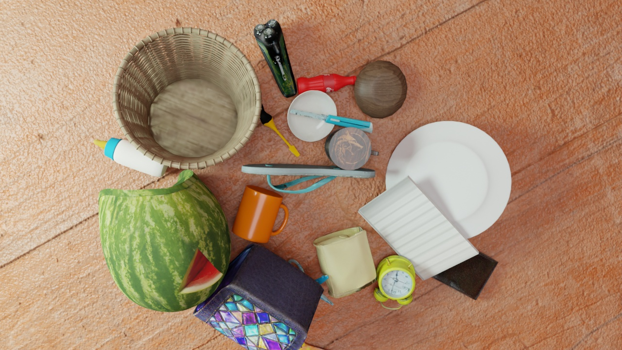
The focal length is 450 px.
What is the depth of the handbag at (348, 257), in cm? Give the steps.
Edges: (337, 231), (355, 292)
Actual span across the view ≈ 13.2 cm
Apparent span = √((355 − 337)² + (292 − 231)²) = 64 px
Distance = focal length × actual span ÷ apparent span = 450 × 13.2 ÷ 64 = 92.8 cm
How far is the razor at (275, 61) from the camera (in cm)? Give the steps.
Edges: (265, 24), (293, 96)
Actual span across the view ≈ 15.2 cm
Apparent span = √((293 − 265)² + (96 − 24)²) = 77 px
Distance = focal length × actual span ÷ apparent span = 450 × 15.2 ÷ 77 = 88.8 cm
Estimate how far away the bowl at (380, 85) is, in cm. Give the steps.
Edges: (380, 60), (380, 118)
Actual span across the view ≈ 11.7 cm
Apparent span = 118 − 60 = 58 px
Distance = focal length × actual span ÷ apparent span = 450 × 11.7 ÷ 58 = 90.8 cm
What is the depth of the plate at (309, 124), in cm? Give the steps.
Edges: (312, 90), (312, 142)
Actual span across the view ≈ 10.4 cm
Apparent span = 142 − 90 = 52 px
Distance = focal length × actual span ÷ apparent span = 450 × 10.4 ÷ 52 = 90.0 cm
